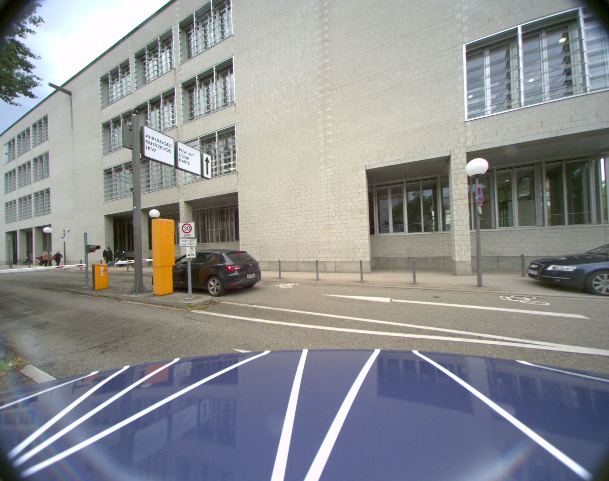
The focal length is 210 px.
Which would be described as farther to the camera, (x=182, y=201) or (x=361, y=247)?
(x=182, y=201)

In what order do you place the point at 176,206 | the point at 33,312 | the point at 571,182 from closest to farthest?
the point at 33,312 < the point at 571,182 < the point at 176,206

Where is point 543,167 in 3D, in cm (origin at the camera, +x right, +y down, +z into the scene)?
(1020, -322, 918)

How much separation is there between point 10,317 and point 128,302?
2.59m

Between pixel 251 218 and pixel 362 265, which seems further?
pixel 251 218

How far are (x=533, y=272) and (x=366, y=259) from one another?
529 cm

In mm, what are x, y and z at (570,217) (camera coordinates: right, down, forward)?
(13011, -1229, 10519)

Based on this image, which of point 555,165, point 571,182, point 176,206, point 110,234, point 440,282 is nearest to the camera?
point 440,282

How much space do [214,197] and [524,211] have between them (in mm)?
16958

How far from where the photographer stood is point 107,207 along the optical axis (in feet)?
62.9

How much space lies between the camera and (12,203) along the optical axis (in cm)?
3018

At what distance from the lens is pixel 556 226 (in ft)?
36.7

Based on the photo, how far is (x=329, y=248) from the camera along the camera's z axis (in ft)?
34.3

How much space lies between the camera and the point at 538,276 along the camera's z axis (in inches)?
248

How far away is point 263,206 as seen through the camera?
39.5 feet

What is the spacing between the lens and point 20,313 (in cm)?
581

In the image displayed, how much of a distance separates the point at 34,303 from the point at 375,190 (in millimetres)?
14786

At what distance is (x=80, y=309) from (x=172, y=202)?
36.4 ft

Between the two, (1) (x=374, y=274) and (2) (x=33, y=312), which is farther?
(1) (x=374, y=274)

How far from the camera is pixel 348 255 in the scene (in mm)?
10113

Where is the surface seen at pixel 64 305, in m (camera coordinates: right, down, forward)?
(-7.32, 1.90, 6.49)

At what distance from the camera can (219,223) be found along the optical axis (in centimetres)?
1762

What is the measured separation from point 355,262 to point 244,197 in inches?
292
